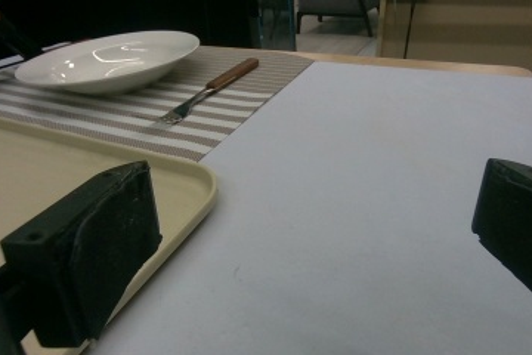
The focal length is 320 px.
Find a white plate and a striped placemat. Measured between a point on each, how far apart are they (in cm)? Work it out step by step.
White plate: at (111, 64), depth ≈ 45.5 cm
Striped placemat: at (116, 119), depth ≈ 32.9 cm
Gap in the image plane ≈ 12.7 cm
Depth gap = 45.5 − 32.9 = 12.6 cm
Total distance = √(gap in the image plane² + depth gap²) = √(12.7² + 12.6²) = 17.9 cm
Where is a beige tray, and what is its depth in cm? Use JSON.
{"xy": [39, 160], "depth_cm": 26.7}
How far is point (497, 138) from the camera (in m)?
0.256
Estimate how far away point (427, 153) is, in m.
0.246
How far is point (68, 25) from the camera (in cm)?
90.5
